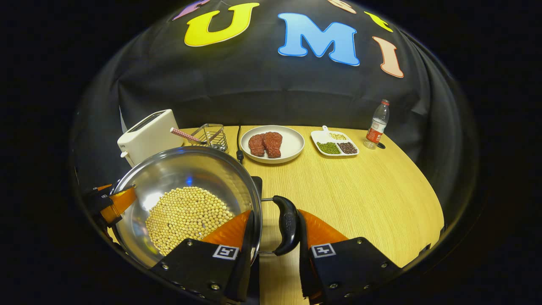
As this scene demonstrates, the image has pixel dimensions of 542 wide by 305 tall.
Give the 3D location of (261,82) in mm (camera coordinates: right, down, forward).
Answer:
(-41, -319, 454)

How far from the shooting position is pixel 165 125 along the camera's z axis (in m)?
0.321

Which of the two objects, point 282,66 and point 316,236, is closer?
point 316,236

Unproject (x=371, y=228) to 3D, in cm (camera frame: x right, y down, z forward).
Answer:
(22.0, 18.3, 19.7)

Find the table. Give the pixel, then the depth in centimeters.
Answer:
(351, 186), 30.6 centimeters

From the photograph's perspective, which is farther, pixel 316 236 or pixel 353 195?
pixel 353 195

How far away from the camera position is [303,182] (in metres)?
0.327

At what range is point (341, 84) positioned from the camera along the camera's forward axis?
0.441 m

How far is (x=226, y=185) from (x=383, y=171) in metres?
0.462

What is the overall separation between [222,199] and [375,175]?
42.2cm

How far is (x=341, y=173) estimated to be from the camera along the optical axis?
346 mm

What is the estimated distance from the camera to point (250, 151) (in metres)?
0.400

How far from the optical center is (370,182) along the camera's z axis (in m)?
0.310

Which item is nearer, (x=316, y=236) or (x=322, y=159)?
(x=316, y=236)

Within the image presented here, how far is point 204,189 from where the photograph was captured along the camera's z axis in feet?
0.689

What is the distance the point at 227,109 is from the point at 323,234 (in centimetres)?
58.0

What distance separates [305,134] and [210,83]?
18.25 inches

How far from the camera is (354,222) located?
0.221m
